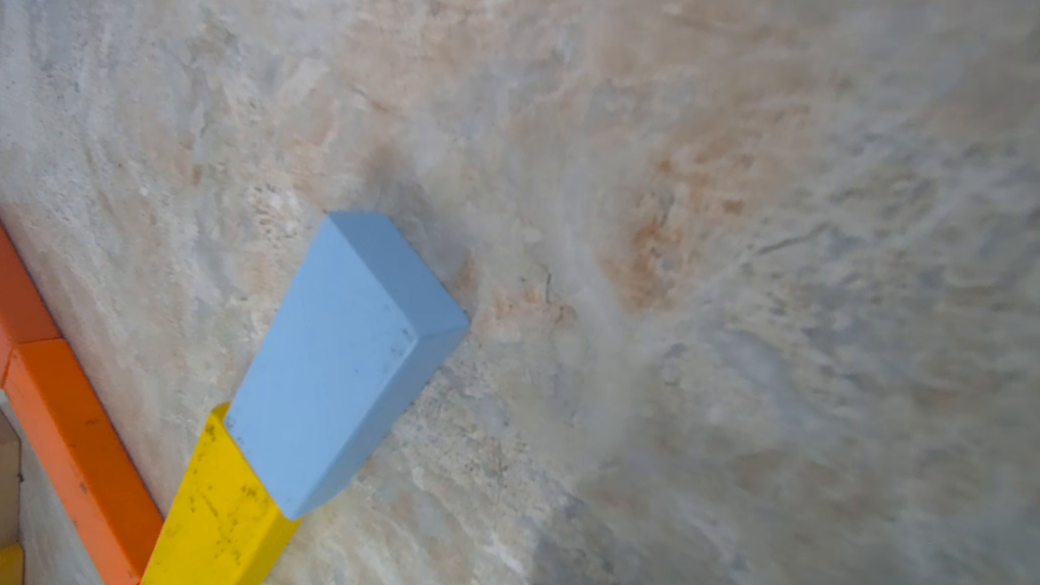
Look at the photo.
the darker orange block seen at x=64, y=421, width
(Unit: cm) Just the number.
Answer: 2.8
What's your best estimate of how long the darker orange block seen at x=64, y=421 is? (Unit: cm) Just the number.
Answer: 8.5
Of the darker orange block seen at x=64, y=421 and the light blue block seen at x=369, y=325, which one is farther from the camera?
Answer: darker orange block
